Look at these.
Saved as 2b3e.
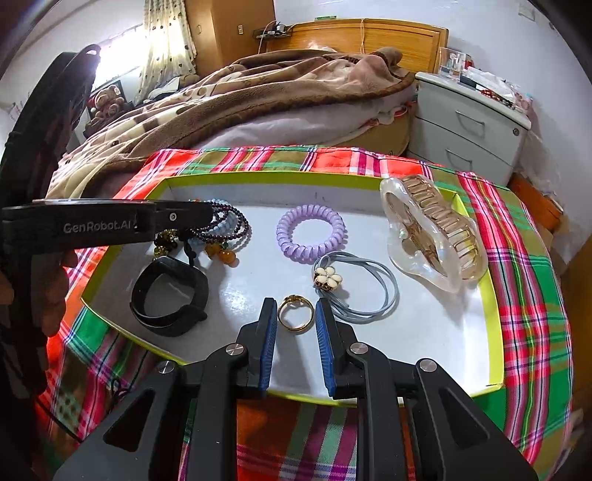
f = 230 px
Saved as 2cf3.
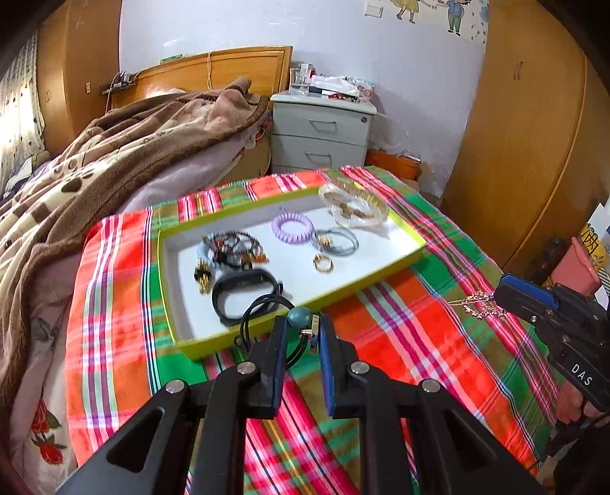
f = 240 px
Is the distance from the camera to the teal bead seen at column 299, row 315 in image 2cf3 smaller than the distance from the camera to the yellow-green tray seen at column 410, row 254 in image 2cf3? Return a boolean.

true

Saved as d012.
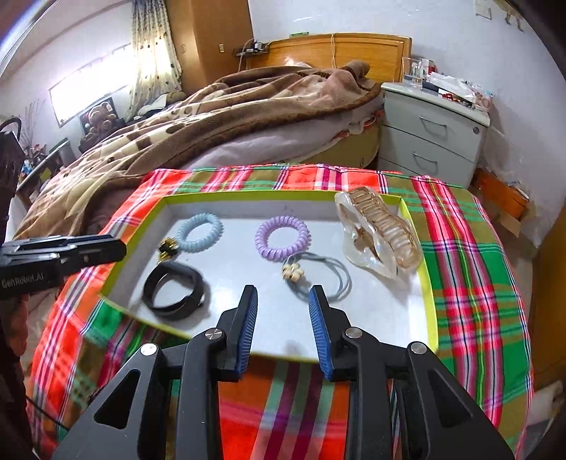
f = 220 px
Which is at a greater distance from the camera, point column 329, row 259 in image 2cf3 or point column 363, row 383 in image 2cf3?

point column 329, row 259 in image 2cf3

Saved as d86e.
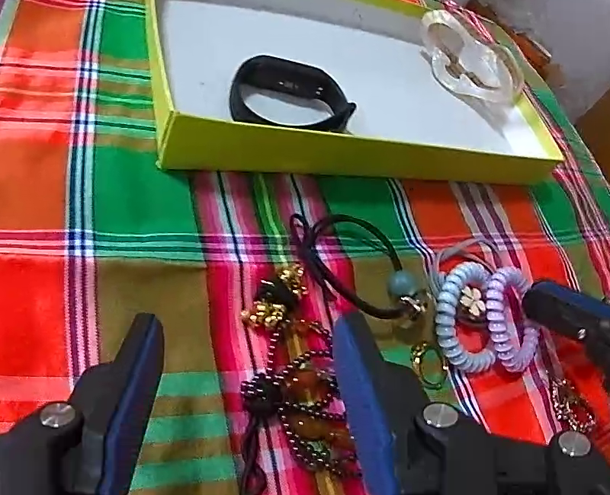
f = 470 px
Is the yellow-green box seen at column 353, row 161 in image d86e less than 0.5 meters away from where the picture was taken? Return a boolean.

true

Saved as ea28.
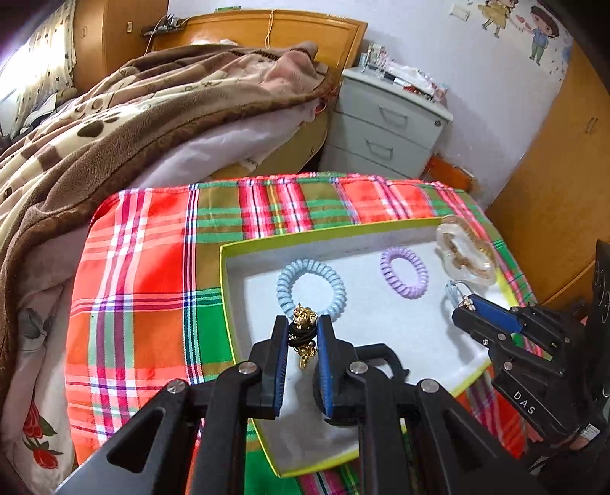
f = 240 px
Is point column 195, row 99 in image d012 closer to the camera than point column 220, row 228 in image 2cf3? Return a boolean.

false

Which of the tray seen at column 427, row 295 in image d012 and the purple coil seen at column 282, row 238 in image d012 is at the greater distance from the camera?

purple coil

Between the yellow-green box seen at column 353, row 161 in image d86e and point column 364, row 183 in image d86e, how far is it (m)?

0.021

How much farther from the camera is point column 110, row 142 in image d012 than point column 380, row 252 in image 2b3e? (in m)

0.791

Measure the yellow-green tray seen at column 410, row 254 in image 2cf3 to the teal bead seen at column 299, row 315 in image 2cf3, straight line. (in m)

0.169

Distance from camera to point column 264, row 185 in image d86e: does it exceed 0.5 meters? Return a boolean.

false

